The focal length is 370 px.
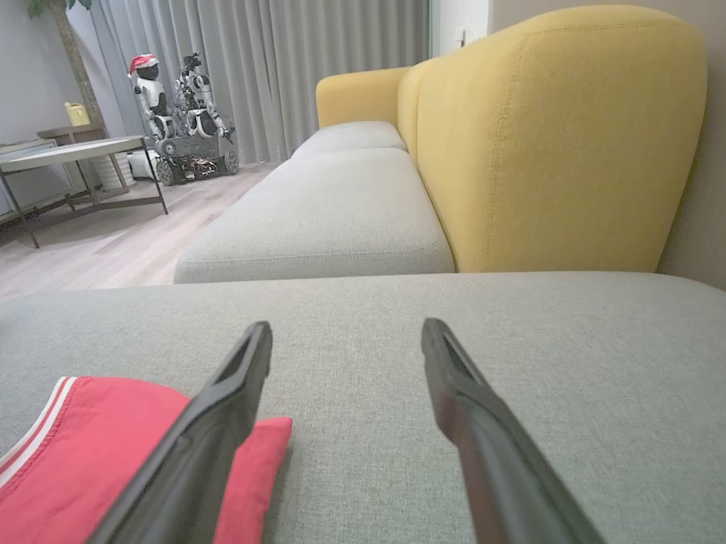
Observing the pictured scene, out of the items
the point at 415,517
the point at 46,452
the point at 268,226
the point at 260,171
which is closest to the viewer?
the point at 415,517

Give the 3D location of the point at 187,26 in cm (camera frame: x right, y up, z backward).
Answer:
(-158.7, 222.6, -340.3)

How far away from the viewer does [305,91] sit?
11.905 ft

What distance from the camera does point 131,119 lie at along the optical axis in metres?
3.717

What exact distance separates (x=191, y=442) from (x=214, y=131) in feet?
12.319

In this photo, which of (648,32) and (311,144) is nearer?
(648,32)

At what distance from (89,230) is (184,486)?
8.717 feet

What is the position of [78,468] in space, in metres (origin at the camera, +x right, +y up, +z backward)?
(-0.186, -0.129, -0.219)

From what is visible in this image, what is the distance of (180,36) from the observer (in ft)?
11.257

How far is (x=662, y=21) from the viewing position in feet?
1.658

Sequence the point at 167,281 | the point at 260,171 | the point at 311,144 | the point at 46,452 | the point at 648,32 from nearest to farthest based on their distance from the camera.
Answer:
the point at 46,452
the point at 648,32
the point at 167,281
the point at 311,144
the point at 260,171

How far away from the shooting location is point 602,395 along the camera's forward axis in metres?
0.288

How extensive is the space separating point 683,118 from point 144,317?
2.484 feet

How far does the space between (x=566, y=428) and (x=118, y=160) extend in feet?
12.247

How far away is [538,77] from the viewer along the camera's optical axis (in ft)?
1.722

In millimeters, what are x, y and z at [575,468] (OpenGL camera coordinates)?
(137, -127, -235)

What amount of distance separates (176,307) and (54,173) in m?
2.818

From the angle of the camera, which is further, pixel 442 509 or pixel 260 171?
pixel 260 171

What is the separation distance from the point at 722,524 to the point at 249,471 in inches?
10.80

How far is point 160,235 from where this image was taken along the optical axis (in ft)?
6.459

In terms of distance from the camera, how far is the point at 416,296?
442 mm

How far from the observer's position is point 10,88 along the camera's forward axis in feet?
8.140

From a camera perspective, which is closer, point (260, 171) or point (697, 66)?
point (697, 66)
